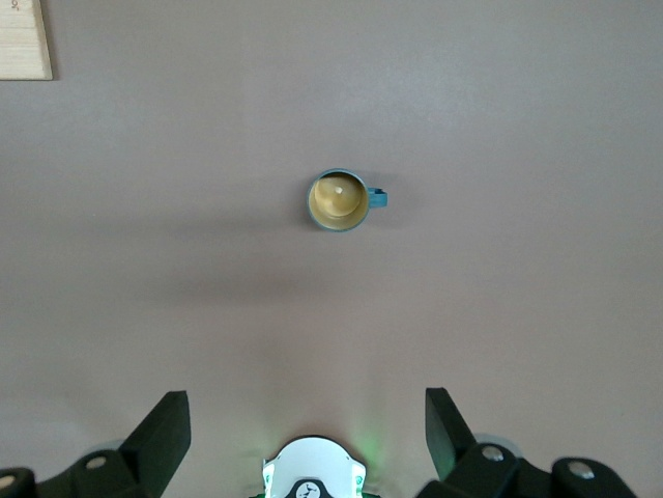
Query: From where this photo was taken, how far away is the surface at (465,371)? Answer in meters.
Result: I'd estimate 0.683 metres.
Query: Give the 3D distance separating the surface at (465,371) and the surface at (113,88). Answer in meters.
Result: I'd say 0.711 metres.
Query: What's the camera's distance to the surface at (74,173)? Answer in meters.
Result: That's 0.611 metres.
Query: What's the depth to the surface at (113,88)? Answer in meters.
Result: Somewhere near 0.579 metres.
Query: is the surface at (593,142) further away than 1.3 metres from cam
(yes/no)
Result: no
